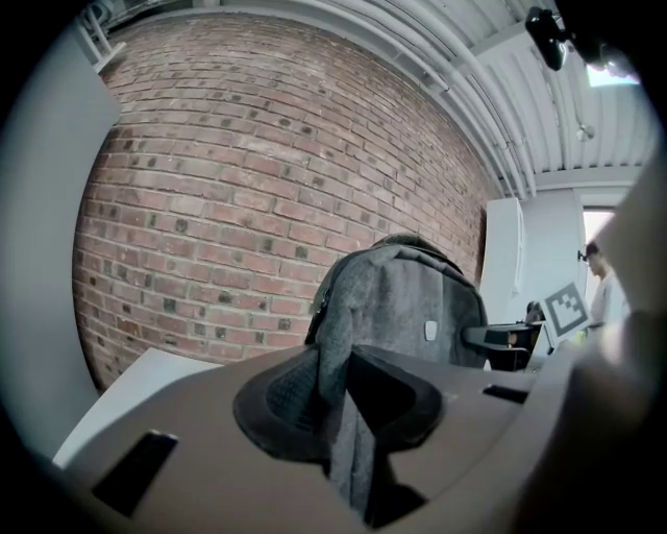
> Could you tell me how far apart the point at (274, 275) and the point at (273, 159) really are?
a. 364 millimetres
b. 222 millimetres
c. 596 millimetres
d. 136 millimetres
a.
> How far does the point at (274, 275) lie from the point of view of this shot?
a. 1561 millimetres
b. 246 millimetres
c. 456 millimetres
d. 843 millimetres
c.
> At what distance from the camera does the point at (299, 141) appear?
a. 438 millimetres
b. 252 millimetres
a.
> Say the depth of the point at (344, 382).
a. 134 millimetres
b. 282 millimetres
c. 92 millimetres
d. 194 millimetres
c.
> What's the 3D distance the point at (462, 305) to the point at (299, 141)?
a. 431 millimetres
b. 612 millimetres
b.
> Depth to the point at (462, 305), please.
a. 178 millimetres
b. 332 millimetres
a.
